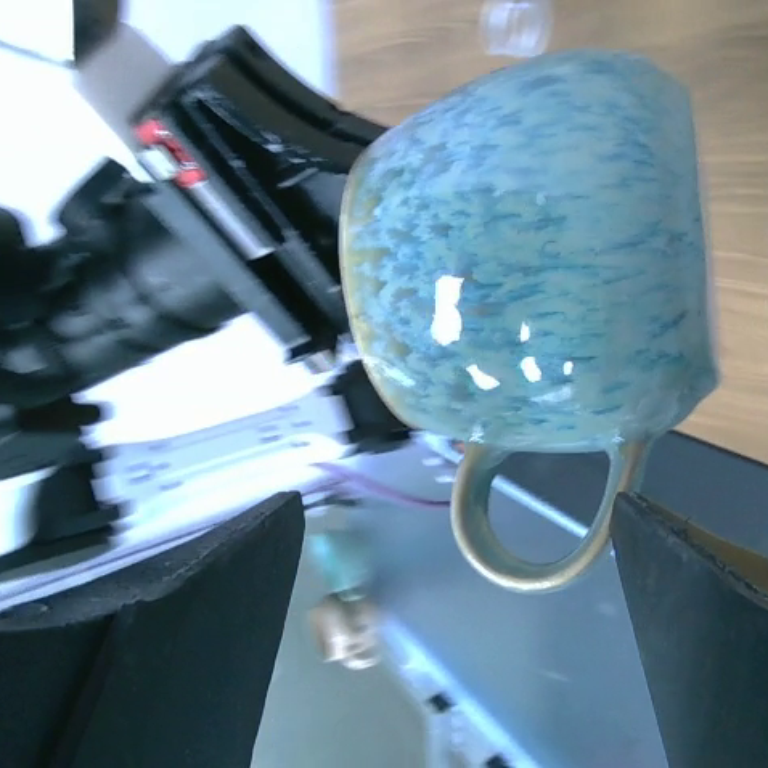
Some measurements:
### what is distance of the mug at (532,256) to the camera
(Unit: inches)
4.8 inches

